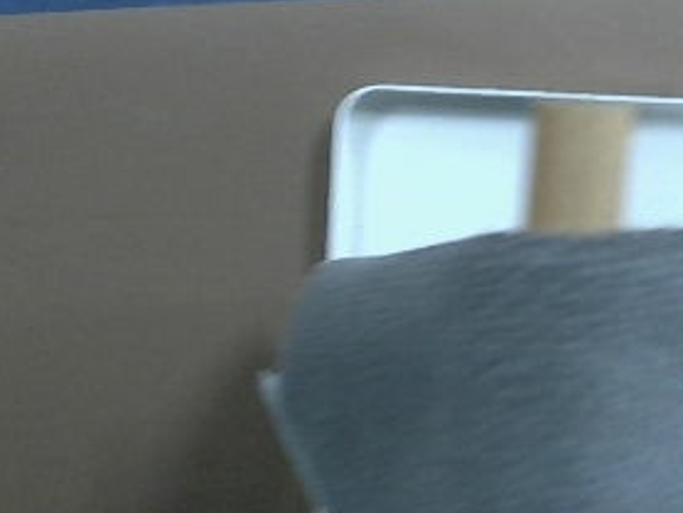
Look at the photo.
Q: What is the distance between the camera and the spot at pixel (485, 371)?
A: 6.7 inches.
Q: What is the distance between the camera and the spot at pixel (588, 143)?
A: 6.5 inches.
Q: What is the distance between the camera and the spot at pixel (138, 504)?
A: 12.3 inches.
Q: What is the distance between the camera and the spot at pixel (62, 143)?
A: 11.8 inches.
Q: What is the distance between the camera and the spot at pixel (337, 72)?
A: 11.7 inches.
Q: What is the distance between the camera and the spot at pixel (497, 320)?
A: 6.7 inches.
